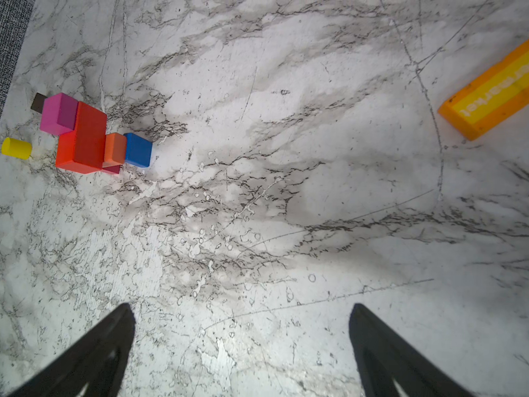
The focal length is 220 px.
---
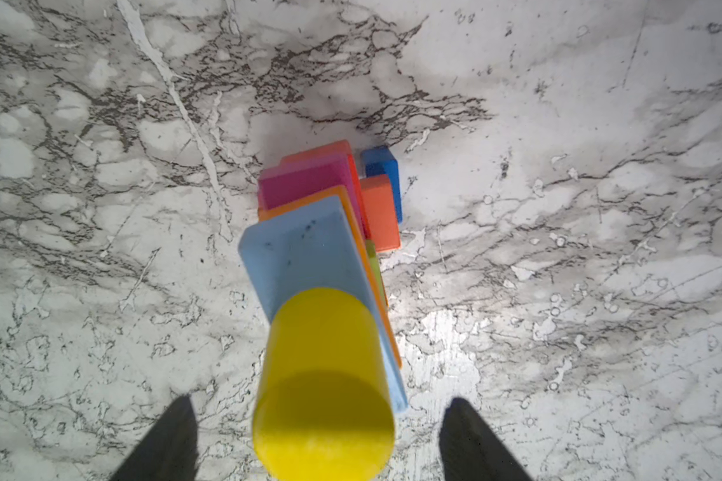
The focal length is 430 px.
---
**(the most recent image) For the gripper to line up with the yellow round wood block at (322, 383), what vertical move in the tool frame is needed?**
up 1.5 cm

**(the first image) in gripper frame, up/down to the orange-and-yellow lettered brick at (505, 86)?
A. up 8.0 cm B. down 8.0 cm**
A

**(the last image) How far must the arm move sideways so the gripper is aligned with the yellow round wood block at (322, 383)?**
right 0.2 cm

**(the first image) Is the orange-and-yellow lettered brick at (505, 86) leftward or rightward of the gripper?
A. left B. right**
B

